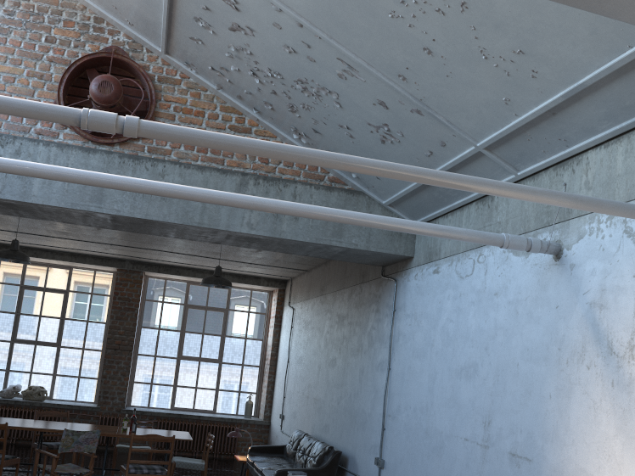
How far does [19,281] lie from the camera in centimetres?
1623

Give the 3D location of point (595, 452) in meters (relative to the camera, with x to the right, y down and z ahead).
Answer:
(1.76, 1.36, 4.68)

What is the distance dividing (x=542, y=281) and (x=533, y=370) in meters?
0.67

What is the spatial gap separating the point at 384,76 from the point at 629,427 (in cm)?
319

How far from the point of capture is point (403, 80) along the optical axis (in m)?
5.89

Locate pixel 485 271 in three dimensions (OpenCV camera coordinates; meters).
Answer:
(1.50, 0.30, 6.67)

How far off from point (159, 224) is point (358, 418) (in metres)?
3.74

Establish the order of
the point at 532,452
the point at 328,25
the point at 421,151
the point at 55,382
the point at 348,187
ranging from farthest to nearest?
the point at 55,382
the point at 348,187
the point at 421,151
the point at 328,25
the point at 532,452

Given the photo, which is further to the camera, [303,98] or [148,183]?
[303,98]

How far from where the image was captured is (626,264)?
4.65 metres

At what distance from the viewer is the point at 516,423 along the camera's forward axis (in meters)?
5.72

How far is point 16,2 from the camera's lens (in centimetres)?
811

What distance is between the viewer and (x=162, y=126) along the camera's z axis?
363 centimetres

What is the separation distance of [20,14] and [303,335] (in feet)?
25.6

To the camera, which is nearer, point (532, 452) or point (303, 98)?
point (532, 452)

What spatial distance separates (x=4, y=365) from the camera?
52.2 ft

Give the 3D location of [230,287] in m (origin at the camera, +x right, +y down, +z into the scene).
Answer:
(-1.33, 0.75, 11.52)

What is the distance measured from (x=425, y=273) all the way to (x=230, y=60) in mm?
3015

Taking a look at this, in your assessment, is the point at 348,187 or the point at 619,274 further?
the point at 348,187

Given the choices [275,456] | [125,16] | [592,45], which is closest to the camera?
[592,45]

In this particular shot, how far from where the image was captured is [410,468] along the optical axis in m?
7.76

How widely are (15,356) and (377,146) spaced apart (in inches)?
458

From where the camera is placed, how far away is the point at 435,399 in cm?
738
